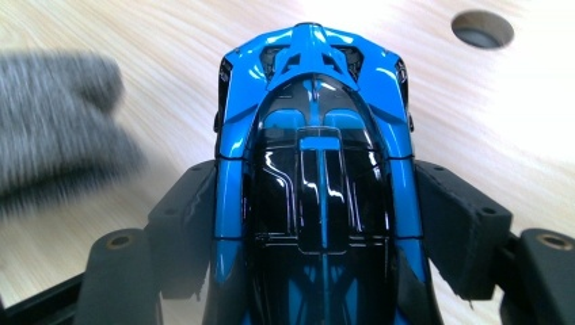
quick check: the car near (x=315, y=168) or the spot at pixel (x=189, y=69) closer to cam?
car near (x=315, y=168)

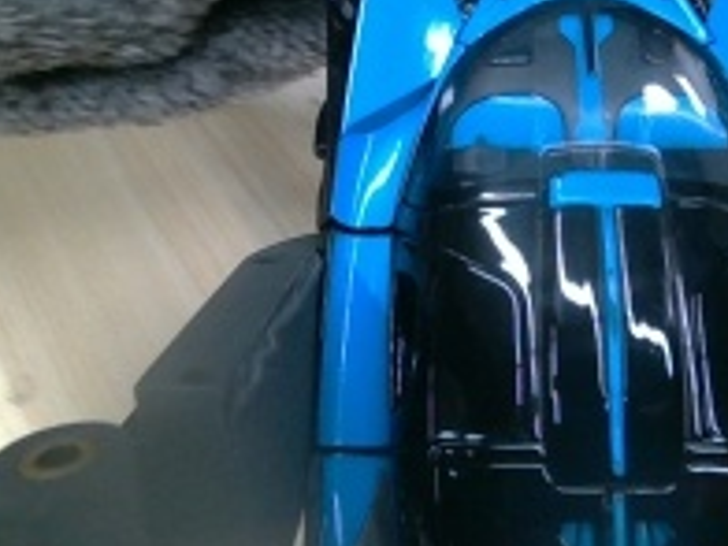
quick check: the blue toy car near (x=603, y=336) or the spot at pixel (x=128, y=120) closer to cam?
blue toy car near (x=603, y=336)

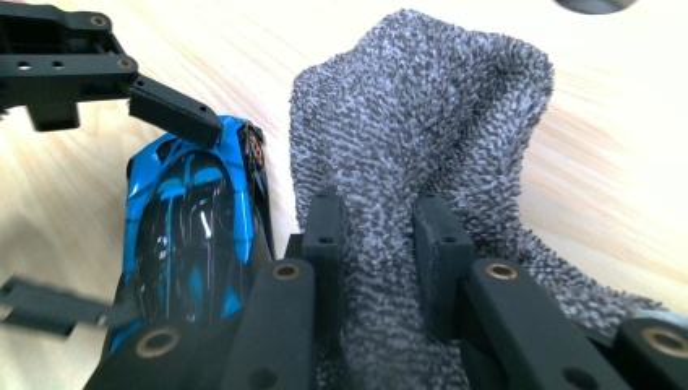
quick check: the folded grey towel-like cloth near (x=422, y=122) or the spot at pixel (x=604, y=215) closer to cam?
folded grey towel-like cloth near (x=422, y=122)

